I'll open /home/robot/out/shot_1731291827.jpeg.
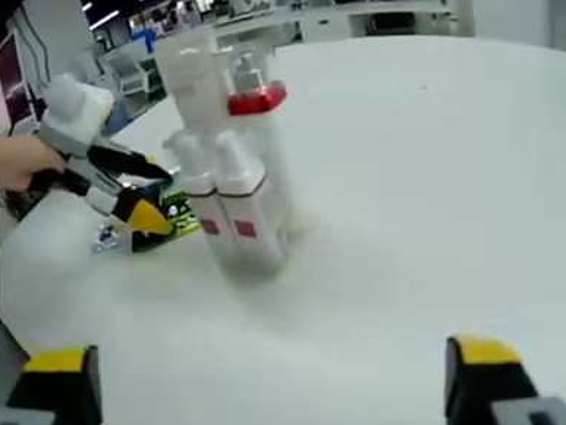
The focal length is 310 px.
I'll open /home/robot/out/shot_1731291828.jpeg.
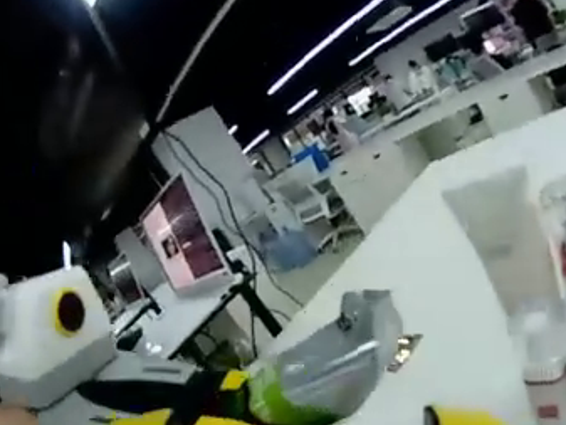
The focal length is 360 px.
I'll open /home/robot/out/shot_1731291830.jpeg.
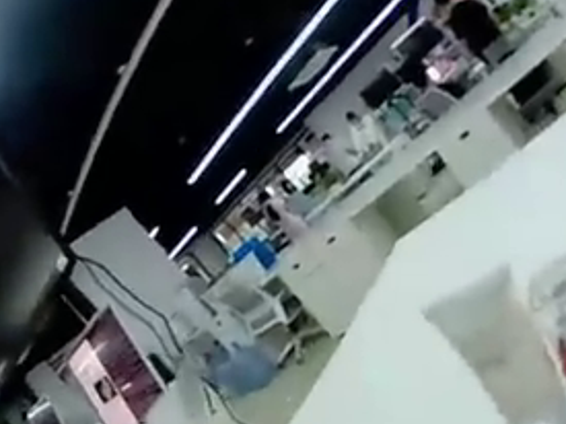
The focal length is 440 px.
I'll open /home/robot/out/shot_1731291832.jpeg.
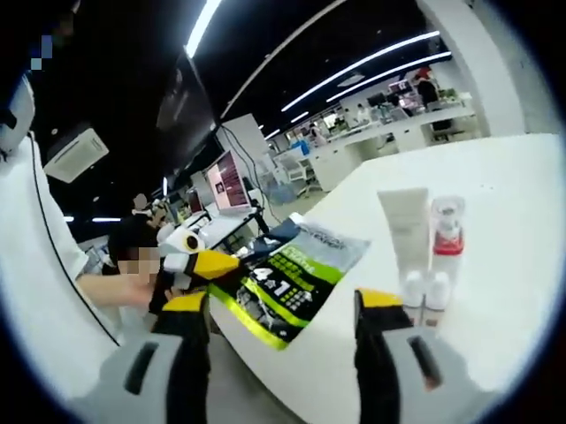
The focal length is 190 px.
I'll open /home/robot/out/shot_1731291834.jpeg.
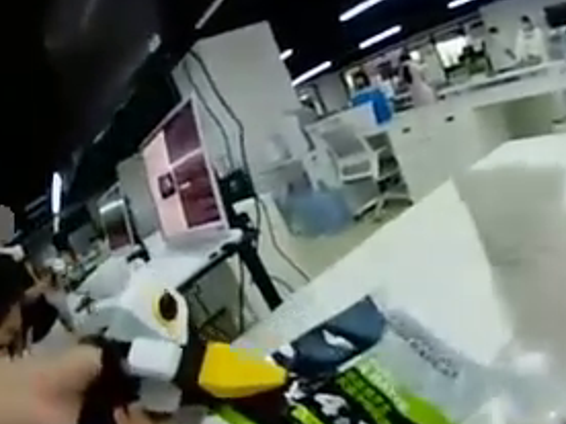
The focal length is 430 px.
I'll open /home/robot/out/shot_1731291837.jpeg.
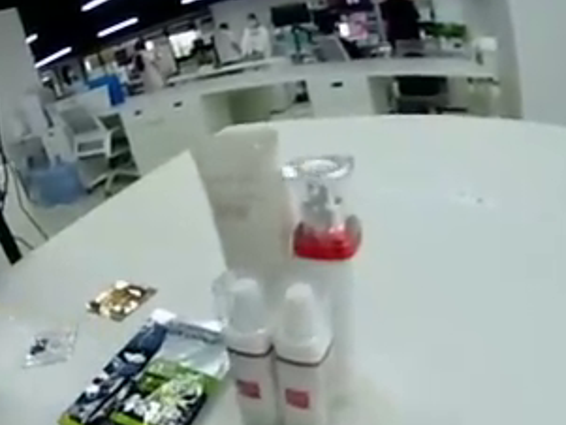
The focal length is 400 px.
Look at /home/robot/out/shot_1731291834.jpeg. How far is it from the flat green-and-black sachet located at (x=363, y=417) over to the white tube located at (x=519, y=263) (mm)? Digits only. 111
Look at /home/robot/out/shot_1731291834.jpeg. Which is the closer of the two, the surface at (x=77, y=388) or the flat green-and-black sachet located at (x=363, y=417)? flat green-and-black sachet located at (x=363, y=417)
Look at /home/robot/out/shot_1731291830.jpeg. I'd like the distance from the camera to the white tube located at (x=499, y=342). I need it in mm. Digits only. 208
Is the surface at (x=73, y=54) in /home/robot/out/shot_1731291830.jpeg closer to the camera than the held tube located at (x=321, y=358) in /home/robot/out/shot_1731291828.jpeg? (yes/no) No.
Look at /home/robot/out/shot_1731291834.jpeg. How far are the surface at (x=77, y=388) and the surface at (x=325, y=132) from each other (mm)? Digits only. 3695
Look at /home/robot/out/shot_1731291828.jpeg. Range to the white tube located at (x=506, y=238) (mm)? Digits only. 181
